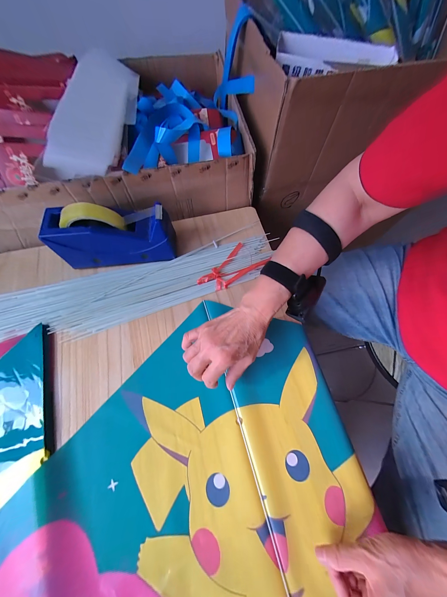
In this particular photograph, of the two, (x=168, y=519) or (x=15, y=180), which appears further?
(x=15, y=180)

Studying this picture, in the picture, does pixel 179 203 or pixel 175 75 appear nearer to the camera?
pixel 179 203

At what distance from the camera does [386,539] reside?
0.722ft

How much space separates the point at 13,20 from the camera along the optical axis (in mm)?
440

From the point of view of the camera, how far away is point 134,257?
39.1 cm

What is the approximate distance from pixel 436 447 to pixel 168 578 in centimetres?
43.3

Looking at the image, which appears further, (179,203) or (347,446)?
(179,203)

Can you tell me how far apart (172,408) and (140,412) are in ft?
0.16

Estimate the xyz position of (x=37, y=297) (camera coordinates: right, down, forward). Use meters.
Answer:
(-0.348, -0.002, 0.384)

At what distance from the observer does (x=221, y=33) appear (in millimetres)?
507

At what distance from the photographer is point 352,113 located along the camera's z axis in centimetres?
37.0

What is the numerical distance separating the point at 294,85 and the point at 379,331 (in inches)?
17.54

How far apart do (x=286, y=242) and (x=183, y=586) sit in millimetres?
455

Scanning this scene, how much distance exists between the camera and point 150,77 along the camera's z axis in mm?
543

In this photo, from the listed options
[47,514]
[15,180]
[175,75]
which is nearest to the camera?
[47,514]

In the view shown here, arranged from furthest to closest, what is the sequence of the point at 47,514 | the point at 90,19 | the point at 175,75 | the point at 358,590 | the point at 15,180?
the point at 175,75
the point at 90,19
the point at 15,180
the point at 47,514
the point at 358,590

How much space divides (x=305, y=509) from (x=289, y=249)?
0.35 meters

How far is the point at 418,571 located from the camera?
0.20 metres

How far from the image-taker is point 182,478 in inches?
11.55

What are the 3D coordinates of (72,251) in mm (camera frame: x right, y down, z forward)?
(-262, -82, 357)

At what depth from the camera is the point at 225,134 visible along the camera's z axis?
414 millimetres

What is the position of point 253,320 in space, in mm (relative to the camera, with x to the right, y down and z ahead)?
(40, 29, 270)

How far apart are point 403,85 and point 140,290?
0.57 metres
